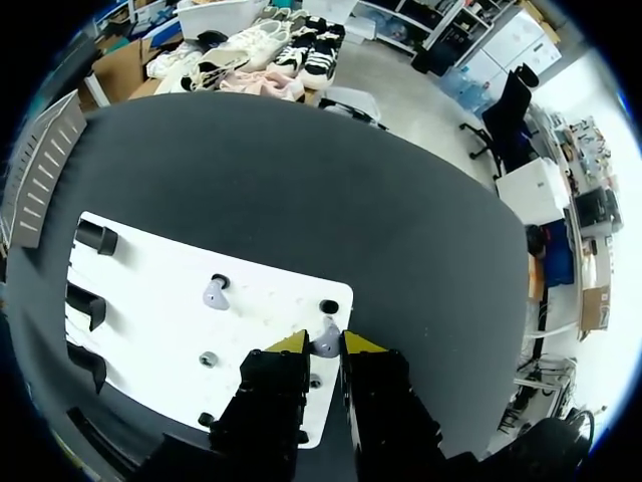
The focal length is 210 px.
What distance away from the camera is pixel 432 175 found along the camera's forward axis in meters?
0.221

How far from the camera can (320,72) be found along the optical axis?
0.457 m

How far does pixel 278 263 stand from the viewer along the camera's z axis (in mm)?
161

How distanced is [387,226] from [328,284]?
0.080 m

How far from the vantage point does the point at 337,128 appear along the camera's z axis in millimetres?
198

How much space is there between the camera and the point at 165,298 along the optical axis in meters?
0.126

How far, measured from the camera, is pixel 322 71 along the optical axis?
45.8 cm

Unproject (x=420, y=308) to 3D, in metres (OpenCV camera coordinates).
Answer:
(0.092, 0.055, 0.185)

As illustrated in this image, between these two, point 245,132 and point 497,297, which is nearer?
point 245,132

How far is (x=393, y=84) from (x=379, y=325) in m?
2.117

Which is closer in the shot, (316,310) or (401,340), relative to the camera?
(316,310)

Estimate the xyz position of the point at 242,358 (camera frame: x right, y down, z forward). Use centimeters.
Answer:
(-6.2, 7.9, 13.4)

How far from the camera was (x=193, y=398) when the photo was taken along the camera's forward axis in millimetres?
116

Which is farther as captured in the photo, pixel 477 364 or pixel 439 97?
pixel 439 97

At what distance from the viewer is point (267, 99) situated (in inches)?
7.29

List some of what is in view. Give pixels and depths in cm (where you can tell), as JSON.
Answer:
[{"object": "small lavender earbud", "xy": [323, 342]}, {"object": "board", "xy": [151, 291], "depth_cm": 12.3}]

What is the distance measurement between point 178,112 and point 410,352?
1.173ft

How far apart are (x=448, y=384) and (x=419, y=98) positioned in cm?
219.3
